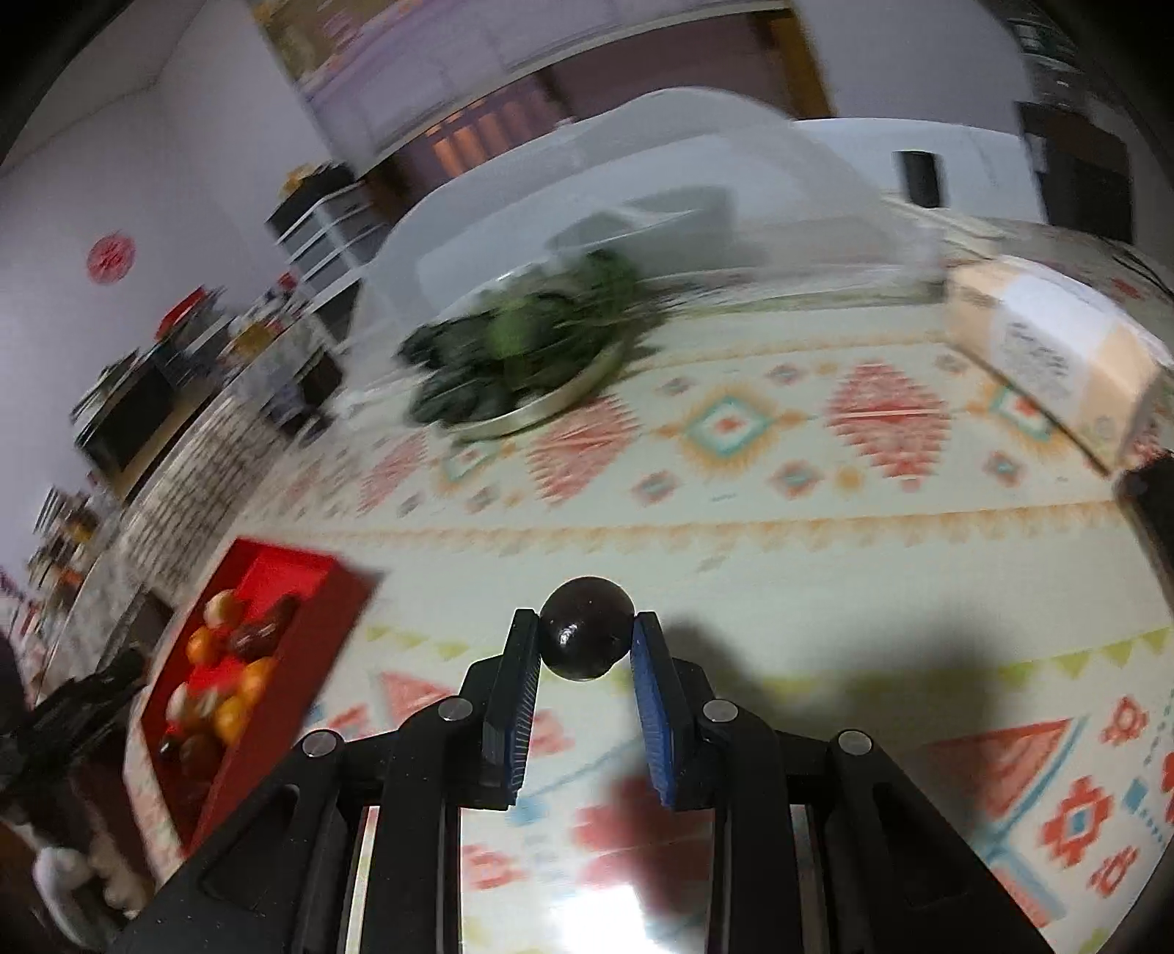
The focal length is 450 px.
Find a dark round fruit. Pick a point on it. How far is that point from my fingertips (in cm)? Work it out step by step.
Where the fingertips would meet: pixel (583, 630), depth ≈ 12.9 cm
Dark round fruit: pixel (585, 624), depth ≈ 11.4 cm
Ahead = object depth − fingertip depth = 11.4 − 12.9 = -1.5 cm
Right of the fingertips ≈ 0.0 cm
Down from the fingertips ≈ -0.6 cm
Total distance = √(ahead² + right² + down²) = √((-1.5)² + 0.0² + (-0.6)²) = 1.6 cm
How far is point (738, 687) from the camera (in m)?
0.14
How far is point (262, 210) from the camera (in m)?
1.26
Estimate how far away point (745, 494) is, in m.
0.20
